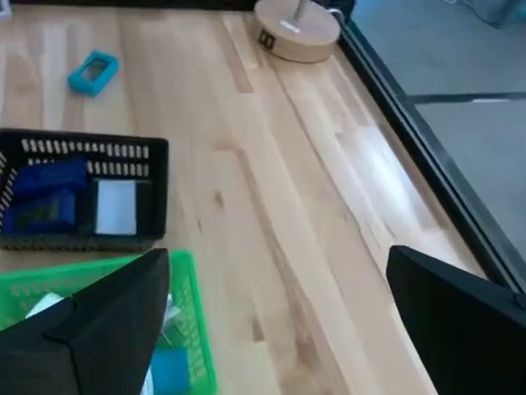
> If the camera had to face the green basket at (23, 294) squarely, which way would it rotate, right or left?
left
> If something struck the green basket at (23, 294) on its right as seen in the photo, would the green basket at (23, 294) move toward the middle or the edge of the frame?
the edge
